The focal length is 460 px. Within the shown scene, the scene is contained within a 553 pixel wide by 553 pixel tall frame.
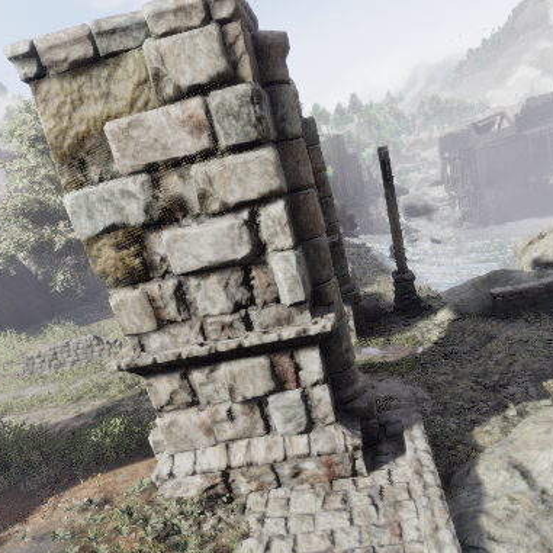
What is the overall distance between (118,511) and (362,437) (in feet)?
11.9

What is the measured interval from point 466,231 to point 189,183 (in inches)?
1463

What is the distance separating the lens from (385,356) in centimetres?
1069

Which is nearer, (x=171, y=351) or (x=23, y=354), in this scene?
(x=171, y=351)

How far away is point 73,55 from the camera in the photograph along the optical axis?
5.42 meters

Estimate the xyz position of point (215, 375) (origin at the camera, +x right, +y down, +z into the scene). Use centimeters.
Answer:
(-82, 136, 627)

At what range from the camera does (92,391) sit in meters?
11.5

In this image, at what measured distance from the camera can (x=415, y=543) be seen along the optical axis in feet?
15.8

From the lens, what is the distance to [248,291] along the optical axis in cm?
591

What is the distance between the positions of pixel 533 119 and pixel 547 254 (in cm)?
6286

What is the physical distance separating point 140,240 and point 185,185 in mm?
876

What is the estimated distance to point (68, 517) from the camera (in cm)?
668

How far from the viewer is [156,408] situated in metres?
6.53

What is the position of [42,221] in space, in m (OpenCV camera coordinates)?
(-9.05, -2.04, 19.08)

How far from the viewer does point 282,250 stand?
18.8 ft

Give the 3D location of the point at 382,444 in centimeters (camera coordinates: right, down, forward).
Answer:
(161, 256, 672)

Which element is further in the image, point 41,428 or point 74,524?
point 41,428

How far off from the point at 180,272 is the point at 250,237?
981 millimetres

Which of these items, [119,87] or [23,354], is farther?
[23,354]

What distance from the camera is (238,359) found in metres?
6.14

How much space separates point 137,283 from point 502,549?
532 cm

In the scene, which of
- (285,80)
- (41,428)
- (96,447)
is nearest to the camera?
(285,80)

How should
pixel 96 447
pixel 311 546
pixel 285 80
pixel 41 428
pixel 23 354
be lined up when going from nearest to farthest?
pixel 311 546
pixel 285 80
pixel 96 447
pixel 41 428
pixel 23 354
